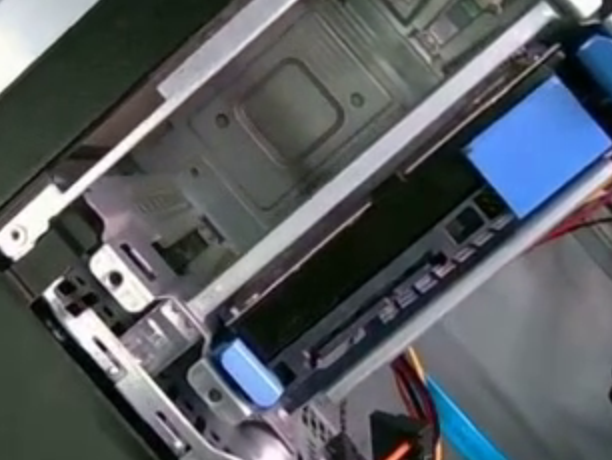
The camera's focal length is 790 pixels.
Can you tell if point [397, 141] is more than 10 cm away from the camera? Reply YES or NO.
YES

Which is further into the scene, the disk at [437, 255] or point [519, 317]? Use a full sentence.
Measured from the camera, the farther of the disk at [437, 255] and point [519, 317] is point [519, 317].

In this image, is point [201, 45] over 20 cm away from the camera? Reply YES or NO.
NO

